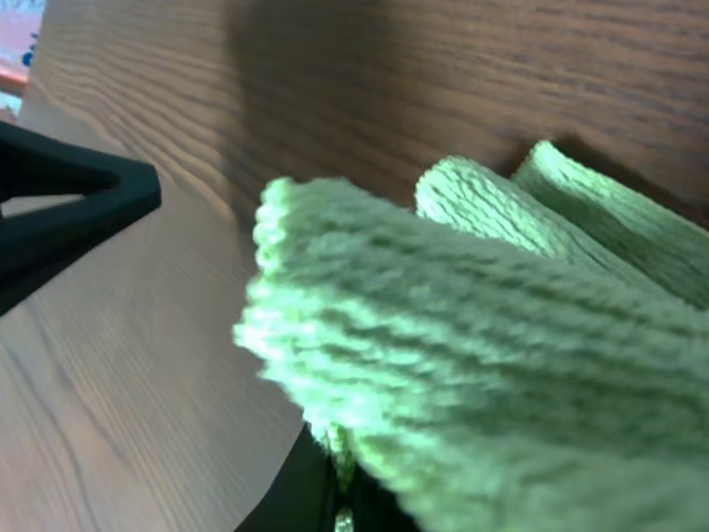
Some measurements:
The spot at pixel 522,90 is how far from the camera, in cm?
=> ~16.7 centimetres
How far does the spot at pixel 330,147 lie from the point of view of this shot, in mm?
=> ~222 millimetres
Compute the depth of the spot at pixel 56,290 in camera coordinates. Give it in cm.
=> ~41.4 centimetres
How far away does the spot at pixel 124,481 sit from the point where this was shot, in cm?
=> ~31.4 centimetres
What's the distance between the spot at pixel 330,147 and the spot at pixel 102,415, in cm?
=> ~26.4 centimetres
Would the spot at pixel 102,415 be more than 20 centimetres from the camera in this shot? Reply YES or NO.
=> YES
